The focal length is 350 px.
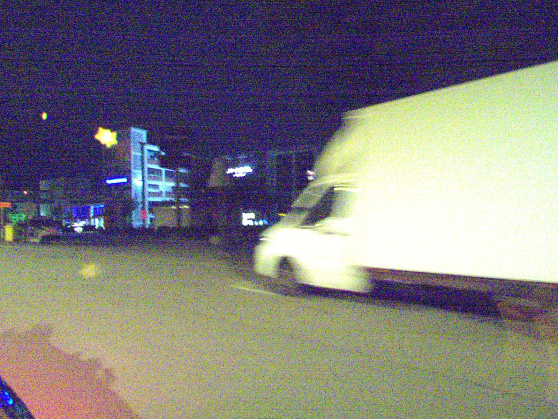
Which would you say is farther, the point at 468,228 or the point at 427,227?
the point at 427,227

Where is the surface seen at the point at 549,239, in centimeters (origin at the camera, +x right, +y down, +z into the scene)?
(302, 33, 397)

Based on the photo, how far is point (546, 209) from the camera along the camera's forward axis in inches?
158

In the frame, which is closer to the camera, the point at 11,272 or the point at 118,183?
the point at 11,272

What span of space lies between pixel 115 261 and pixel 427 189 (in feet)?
35.5

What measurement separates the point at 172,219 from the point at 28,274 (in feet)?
79.2

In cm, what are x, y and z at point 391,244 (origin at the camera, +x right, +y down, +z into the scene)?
(163, 49, 512)

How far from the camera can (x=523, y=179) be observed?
416 cm

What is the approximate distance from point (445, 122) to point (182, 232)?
26705 mm

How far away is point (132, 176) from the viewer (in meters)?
67.8

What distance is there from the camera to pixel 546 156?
4010mm

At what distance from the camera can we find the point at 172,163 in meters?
29.4

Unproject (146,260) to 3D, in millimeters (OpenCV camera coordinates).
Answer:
(-4823, 1801, 12550)

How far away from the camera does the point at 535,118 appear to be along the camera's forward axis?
408 cm

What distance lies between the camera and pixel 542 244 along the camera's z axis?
13.2ft

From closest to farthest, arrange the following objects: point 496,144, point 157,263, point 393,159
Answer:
point 496,144, point 393,159, point 157,263

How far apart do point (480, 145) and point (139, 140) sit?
73.4 meters

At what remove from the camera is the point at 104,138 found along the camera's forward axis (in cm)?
7135

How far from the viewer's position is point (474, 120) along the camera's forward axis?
177 inches

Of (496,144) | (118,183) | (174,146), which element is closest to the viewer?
(496,144)

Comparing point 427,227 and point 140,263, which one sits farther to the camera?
point 140,263

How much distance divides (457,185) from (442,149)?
0.50 m

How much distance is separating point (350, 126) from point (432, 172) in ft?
5.09
